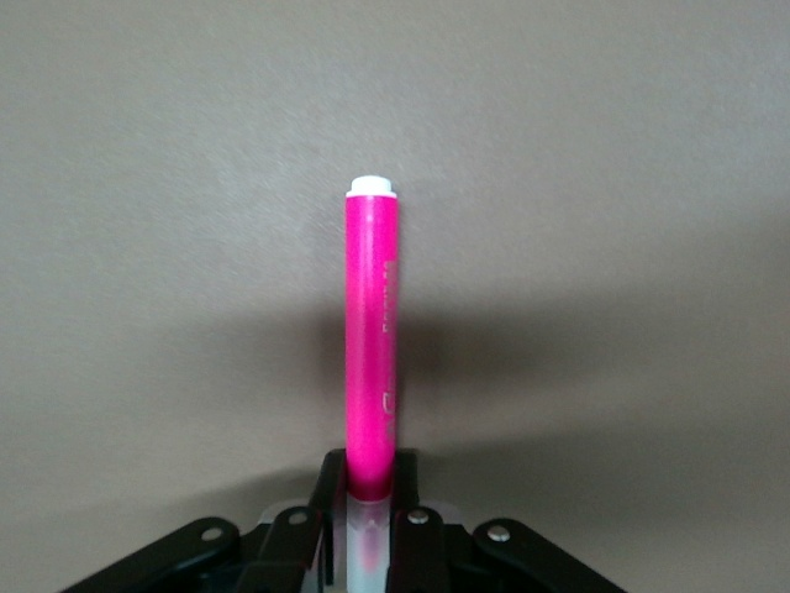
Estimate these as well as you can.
Would the pink marker go between two walls 3 cm apart? True or false?
=> true
I'm curious how long the pink marker is. Reply in plain English.
=> Judging from the image, the pink marker is about 9.6 cm long.
